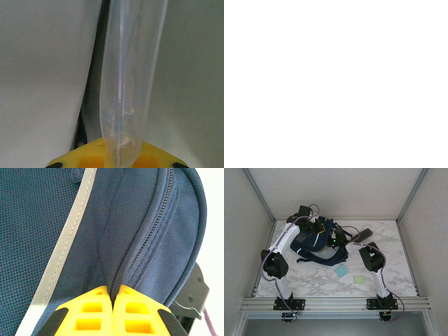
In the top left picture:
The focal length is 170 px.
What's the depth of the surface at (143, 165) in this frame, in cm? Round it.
approx. 7 centimetres
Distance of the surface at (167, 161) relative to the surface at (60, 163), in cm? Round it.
approx. 4 centimetres
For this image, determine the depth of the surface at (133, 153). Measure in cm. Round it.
approx. 7 centimetres
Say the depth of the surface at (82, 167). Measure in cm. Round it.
approx. 7 centimetres
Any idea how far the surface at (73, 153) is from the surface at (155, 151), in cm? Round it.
approx. 3 centimetres
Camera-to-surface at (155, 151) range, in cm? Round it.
approx. 7 centimetres
